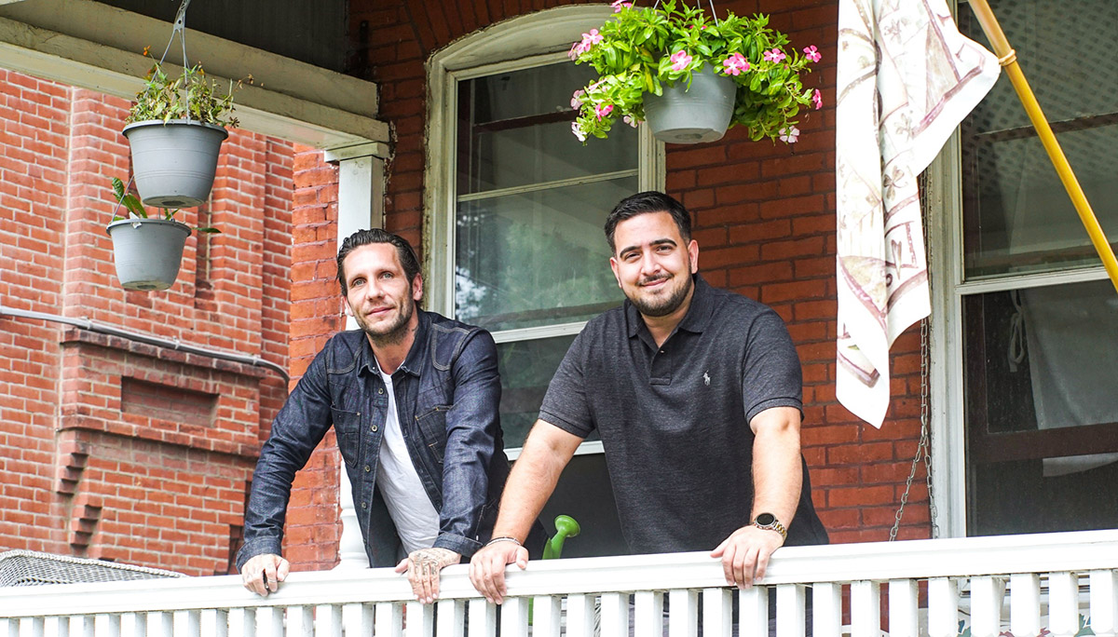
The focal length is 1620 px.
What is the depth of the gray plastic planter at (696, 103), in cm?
466.4
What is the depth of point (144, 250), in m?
6.199
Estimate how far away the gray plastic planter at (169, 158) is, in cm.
550.0
